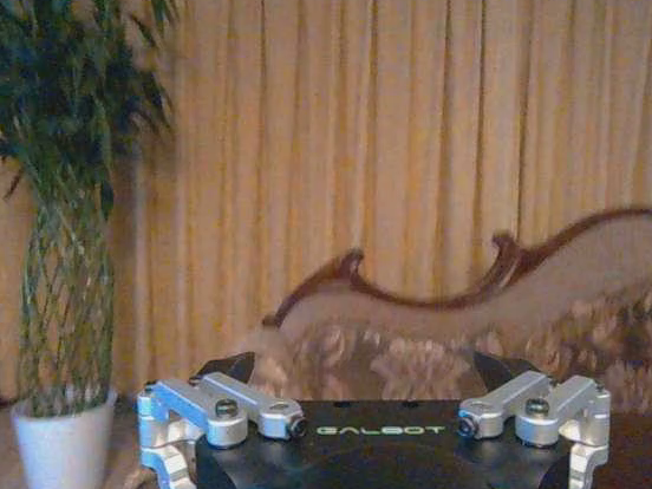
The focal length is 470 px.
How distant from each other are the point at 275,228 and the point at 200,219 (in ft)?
1.22

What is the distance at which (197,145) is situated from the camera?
2268mm

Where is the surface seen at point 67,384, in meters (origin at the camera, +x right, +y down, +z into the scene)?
(-0.958, 0.521, 1.741)

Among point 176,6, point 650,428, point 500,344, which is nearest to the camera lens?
point 650,428

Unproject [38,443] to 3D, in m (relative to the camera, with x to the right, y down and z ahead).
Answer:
(-0.965, 0.669, 1.571)

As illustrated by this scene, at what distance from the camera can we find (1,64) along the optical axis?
4.821 ft

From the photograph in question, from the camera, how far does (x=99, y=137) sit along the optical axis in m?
1.56

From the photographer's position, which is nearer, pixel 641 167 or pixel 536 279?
pixel 536 279

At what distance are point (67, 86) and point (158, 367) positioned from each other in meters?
1.42

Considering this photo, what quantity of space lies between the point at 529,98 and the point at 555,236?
0.82 meters

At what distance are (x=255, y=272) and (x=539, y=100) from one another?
5.237 feet

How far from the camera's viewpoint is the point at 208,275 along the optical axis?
7.653ft

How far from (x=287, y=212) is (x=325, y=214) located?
18.7cm

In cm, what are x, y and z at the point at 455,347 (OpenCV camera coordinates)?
(43.0, 34.4, 152.5)

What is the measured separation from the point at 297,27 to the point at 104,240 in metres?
1.30

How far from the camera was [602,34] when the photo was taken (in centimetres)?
215.1

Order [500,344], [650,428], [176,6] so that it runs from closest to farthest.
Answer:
[650,428], [500,344], [176,6]

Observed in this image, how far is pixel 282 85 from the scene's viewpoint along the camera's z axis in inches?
87.68

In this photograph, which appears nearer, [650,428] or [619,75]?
[650,428]

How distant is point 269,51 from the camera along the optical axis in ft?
7.27

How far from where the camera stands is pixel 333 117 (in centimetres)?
221.1

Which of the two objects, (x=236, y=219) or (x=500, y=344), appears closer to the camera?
(x=500, y=344)

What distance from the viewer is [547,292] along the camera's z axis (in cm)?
166.3
